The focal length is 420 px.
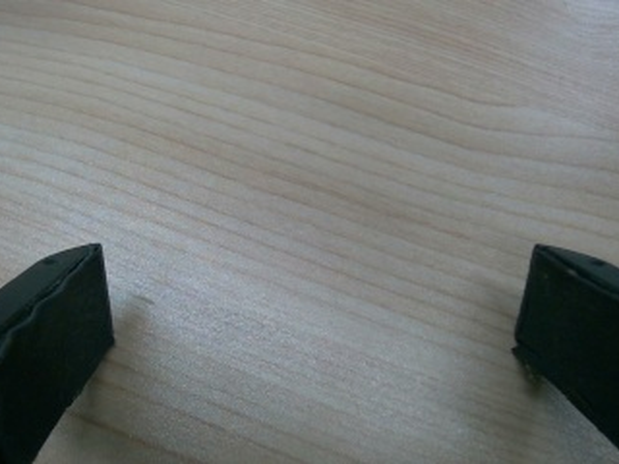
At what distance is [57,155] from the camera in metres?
0.112

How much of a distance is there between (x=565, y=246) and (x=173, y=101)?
0.114 metres

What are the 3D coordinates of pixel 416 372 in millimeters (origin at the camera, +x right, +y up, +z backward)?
(23, -31, -94)

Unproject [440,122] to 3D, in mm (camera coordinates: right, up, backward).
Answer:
(38, 32, -126)

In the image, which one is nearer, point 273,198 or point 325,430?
point 325,430

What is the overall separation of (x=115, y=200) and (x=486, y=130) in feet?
0.349

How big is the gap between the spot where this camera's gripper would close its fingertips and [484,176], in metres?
0.053

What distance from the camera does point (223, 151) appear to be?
0.117 meters

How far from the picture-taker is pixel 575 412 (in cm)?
9.3

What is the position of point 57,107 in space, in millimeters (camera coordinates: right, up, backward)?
(-76, 38, -120)

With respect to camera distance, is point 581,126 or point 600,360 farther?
point 581,126

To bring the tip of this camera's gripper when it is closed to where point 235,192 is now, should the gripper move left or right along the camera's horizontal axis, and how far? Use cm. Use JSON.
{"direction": "left", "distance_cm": 2.0}

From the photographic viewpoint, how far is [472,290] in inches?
4.07

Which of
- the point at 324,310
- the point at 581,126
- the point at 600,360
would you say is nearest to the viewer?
the point at 600,360

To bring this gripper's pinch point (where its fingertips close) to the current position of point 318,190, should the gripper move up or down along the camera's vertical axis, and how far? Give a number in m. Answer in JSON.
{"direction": "up", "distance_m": 0.018}

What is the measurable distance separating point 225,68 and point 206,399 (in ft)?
0.320

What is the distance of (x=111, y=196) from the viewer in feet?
0.354

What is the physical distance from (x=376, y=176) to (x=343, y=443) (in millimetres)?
66

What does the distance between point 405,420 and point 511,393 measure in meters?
0.024

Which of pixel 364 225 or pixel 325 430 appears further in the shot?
pixel 364 225

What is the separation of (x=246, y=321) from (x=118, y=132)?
0.222ft

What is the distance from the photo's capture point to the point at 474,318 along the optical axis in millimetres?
100

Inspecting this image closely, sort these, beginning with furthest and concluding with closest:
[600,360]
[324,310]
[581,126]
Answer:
[581,126], [324,310], [600,360]

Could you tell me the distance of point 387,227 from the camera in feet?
0.359

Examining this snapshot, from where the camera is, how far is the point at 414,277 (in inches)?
4.08

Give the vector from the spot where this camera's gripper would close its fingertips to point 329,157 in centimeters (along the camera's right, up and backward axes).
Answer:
(0.6, 2.7, -0.5)

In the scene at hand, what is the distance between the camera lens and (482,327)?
0.326 feet
